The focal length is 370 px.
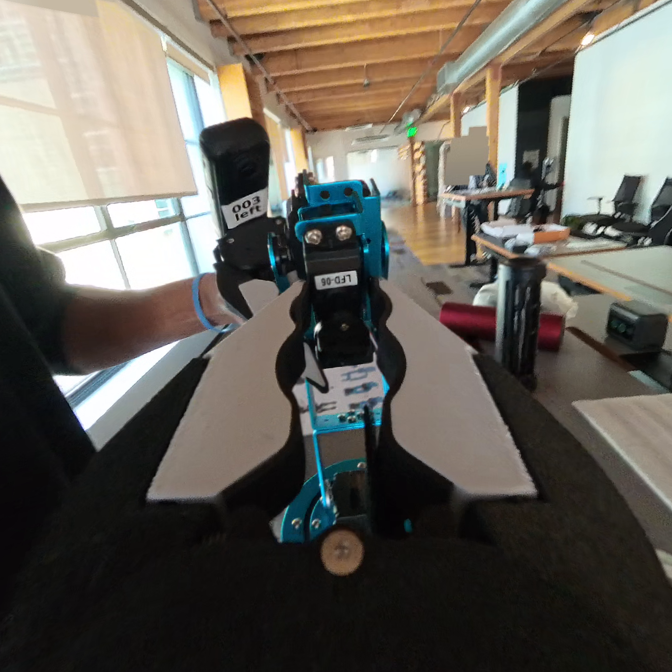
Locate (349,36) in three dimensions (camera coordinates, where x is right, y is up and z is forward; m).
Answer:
(0.178, 3.899, 4.578)

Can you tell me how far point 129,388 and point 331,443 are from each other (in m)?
2.246

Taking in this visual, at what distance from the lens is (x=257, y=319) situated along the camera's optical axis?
0.357ft

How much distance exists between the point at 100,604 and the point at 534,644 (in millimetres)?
54

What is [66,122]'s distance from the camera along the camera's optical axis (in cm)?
200.2

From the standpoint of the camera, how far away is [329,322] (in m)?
0.140

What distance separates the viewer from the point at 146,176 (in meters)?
2.712

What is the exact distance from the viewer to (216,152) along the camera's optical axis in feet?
0.735

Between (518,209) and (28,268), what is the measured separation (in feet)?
15.056

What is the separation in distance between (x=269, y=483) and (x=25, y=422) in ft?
0.938

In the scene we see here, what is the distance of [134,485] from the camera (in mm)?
67

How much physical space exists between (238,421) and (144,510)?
0.022 m

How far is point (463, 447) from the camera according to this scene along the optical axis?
0.071 metres

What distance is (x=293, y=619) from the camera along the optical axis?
1.85 inches

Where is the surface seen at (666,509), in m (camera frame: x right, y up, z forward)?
(0.289, -0.152, 0.320)

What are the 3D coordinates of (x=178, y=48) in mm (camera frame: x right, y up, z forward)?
(-1468, 2674, 3328)

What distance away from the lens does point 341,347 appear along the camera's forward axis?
14.4cm

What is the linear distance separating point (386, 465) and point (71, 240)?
280.5 cm
